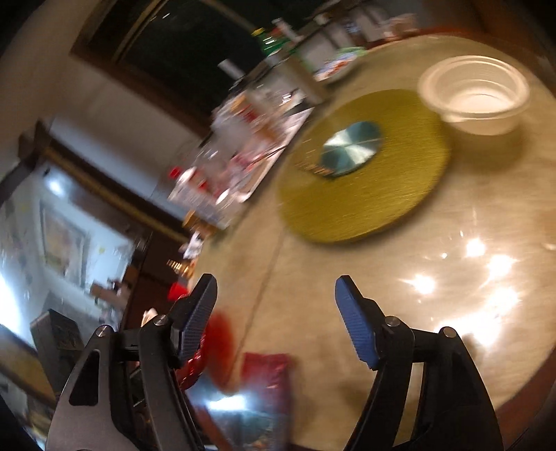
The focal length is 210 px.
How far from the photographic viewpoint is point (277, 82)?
4.394 feet

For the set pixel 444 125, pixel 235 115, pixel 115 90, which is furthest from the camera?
pixel 115 90

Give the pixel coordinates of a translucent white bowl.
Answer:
[476, 93]

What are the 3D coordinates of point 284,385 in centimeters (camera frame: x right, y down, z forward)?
(1.0, 18.7, 20.1)

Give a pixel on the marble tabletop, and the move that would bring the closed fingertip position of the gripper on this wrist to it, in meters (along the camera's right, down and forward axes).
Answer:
(451,260), offset (0.168, -0.004, 0.022)

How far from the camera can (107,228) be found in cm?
129.9

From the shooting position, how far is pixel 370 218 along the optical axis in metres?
0.23

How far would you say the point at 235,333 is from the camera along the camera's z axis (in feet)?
1.09

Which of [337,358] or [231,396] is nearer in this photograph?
[337,358]

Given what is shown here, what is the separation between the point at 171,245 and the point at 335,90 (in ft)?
5.07

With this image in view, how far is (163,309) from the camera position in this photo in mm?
1144

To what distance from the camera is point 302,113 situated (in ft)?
1.77

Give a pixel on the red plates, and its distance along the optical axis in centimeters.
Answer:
(218,333), 36.5 centimeters

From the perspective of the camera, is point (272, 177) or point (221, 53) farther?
point (221, 53)

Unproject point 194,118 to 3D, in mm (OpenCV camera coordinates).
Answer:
(-638, -855, 1453)

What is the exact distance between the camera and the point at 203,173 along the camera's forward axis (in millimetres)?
536

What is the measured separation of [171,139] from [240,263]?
1.54m

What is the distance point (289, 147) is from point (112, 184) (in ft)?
5.45

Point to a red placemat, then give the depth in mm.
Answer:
(267, 374), 212 mm

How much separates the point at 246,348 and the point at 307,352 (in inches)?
4.63

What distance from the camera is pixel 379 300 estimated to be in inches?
7.63
